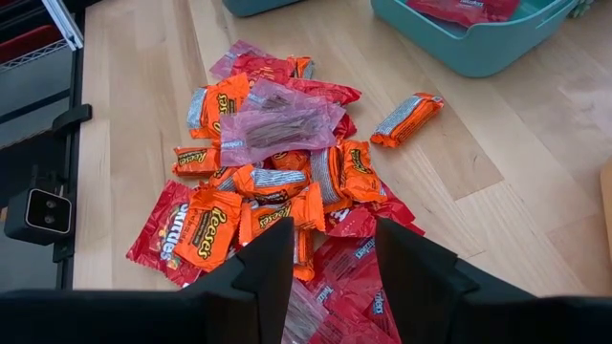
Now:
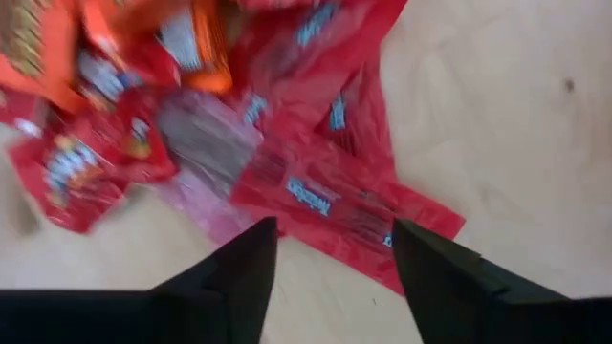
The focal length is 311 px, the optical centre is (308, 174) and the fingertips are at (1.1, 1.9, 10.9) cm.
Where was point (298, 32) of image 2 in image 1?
[357, 250]
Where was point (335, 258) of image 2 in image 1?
out of view
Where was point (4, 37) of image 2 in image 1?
[199, 237]
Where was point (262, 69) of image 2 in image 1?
[332, 269]
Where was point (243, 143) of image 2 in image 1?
[314, 315]
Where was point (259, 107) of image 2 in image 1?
[327, 292]
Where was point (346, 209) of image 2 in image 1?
out of view
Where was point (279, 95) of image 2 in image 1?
[341, 286]
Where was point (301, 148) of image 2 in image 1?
[353, 325]
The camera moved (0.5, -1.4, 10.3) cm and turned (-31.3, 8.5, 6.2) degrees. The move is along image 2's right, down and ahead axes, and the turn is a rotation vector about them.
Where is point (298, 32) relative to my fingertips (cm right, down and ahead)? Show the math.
Same point in image 1: (357, 250)
Lens distortion: small
With the camera's turn undone = (357, 250) rotated by (31.3, -8.5, -6.2) degrees = (308, 72)
Parallax in y = 72 − 32 = 40 px
Pixels from centre = 72 − 174 = -102 px
Depth = (focal length × move down − pixels from centre × move ahead) ÷ parallax = (311 × (-1.4) − (-102) × 10.3) ÷ 40 = (-435.4 − (-1050.6)) ÷ 40 = 615.2 ÷ 40 = 15.4 cm
Right of the camera = (x − centre x) × depth ÷ focal length = (298 − 308) × 15.4 ÷ 311 = -0.5 cm
Down from the camera = (y − centre y) × depth ÷ focal length = (32 − 174) × 15.4 ÷ 311 = -7.0 cm
Offset = (right, down, depth) − fingertips = (-0.5, -7.0, 15.4) − (1.1, 1.9, 10.9) = (-1.6, -8.9, 4.5) cm
Is that point where the fingertips would close? no
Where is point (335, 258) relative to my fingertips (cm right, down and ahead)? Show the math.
Same point in image 1: out of view, so can't triangulate
Depth by eye ≈ 16.4 cm
Right of the camera = (x − centre x) × depth ÷ focal length = (335 − 308) × 16.4 ÷ 311 = 1.4 cm
Down from the camera = (y − centre y) × depth ÷ focal length = (258 − 174) × 16.4 ÷ 311 = 4.4 cm
Offset = (right, down, depth) − fingertips = (1.4, 4.4, 16.4) − (1.1, 1.9, 10.9) = (0.3, 2.5, 5.5) cm
Is that point where the fingertips would close? no
